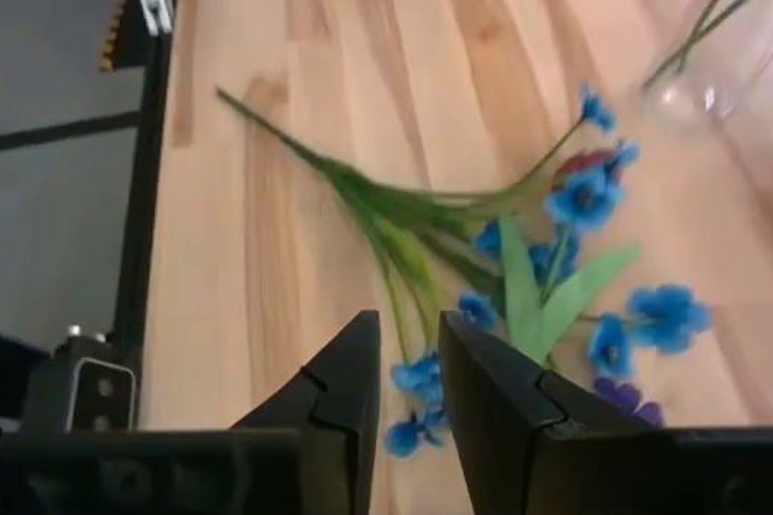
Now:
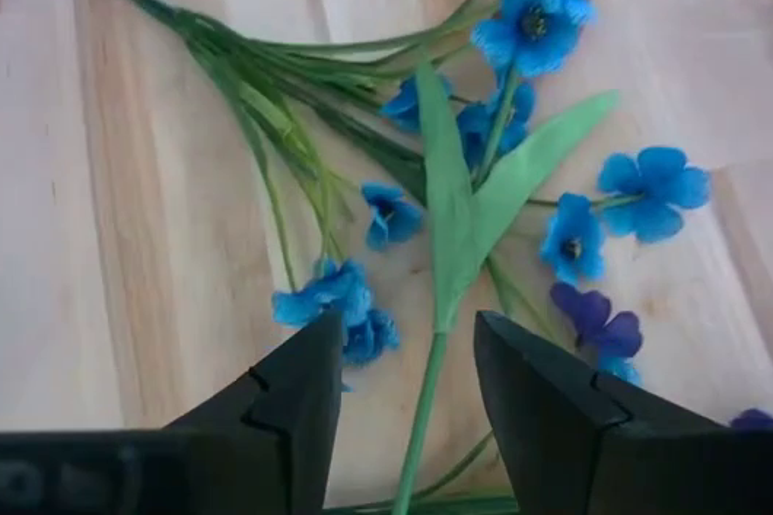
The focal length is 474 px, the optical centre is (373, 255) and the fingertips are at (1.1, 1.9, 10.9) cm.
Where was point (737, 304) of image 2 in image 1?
[735, 404]
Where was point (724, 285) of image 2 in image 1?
[724, 390]
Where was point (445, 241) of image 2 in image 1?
[518, 339]
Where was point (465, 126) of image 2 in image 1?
[535, 259]
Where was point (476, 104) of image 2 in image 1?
[541, 245]
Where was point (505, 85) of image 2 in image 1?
[562, 234]
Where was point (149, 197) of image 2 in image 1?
[291, 290]
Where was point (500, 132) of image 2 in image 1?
[558, 265]
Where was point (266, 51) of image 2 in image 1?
[386, 191]
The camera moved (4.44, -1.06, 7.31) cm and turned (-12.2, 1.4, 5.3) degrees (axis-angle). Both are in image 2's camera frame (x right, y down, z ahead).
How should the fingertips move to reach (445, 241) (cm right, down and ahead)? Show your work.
Same point in image 1: (518, 339)
Lens distortion: small
With the camera's turn undone = (518, 339) rotated by (12.2, -1.4, -5.3) degrees = (506, 224)
Disparity in x = 506 - 445 = 61 px
Pixels from centre = 506 - 373 = 133 px
Depth = (focal length * move right - pixels from centre * move ahead) / disparity = (474 * 4.44 - 133 * 7.31) / 61 = (2104.56 - 972.23) / 61 = 1132.33 / 61 = 18.6 cm
Right of the camera = (x - centre x) * depth / focal length = (445 - 373) * 18.6 / 474 = 2.8 cm
Down from the camera = (y - centre y) * depth / focal length = (241 - 255) * 18.6 / 474 = -0.5 cm
From the fingertips = (right, down, depth) - fingertips = (2.8, -0.5, 18.6) - (1.1, 1.9, 10.9) = (1.7, -2.4, 7.7) cm
Is that point where the fingertips would close? no
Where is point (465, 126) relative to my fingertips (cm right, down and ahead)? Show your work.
Same point in image 1: (535, 259)
Lens distortion: small
With the camera's turn undone = (535, 259) rotated by (12.2, -1.4, -5.3) degrees = (521, 142)
Disparity in x = 521 - 465 = 56 px
Pixels from centre = 521 - 373 = 148 px
Depth = (focal length * move right - pixels from centre * move ahead) / disparity = (474 * 4.44 - 148 * 7.31) / 56 = (2104.56 - 1081.88) / 56 = 1022.68 / 56 = 18.3 cm
Right of the camera = (x - centre x) * depth / focal length = (465 - 373) * 18.3 / 474 = 3.6 cm
Down from the camera = (y - centre y) * depth / focal length = (126 - 255) * 18.3 / 474 = -5.0 cm
From the fingertips = (right, down, depth) - fingertips = (3.6, -5.0, 18.3) - (1.1, 1.9, 10.9) = (2.5, -6.9, 7.4) cm
Is that point where the fingertips would close? no
